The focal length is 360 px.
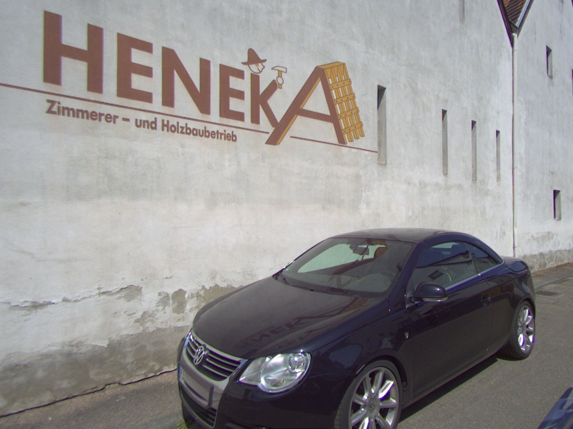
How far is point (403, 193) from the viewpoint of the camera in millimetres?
5987

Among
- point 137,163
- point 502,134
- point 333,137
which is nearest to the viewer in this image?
point 137,163

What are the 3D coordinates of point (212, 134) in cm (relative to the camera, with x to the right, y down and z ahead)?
(-80, -85, 390)

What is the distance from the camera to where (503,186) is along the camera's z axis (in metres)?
8.38

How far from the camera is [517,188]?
8788 millimetres

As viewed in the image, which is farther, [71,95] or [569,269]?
[569,269]

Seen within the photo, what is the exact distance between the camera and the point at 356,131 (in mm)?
5261

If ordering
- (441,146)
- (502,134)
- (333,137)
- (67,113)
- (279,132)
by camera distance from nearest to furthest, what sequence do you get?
(67,113) < (279,132) < (333,137) < (441,146) < (502,134)

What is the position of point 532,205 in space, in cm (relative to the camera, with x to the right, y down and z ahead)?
(671, -25, 950)

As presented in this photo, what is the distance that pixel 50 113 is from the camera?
303 centimetres

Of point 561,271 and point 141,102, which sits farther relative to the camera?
point 561,271

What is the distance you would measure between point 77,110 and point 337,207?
3.26m

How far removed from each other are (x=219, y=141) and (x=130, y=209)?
1196mm

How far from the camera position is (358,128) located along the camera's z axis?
5.29m

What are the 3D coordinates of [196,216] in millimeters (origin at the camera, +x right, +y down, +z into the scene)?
(-947, 21, 3776)

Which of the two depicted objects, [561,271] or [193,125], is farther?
[561,271]

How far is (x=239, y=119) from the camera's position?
163 inches

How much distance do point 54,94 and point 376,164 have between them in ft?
13.9

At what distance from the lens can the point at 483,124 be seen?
7.81 meters

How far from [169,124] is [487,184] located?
280 inches

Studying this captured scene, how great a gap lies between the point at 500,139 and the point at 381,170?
471 cm

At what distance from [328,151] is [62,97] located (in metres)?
3.13

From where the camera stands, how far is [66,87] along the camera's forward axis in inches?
123
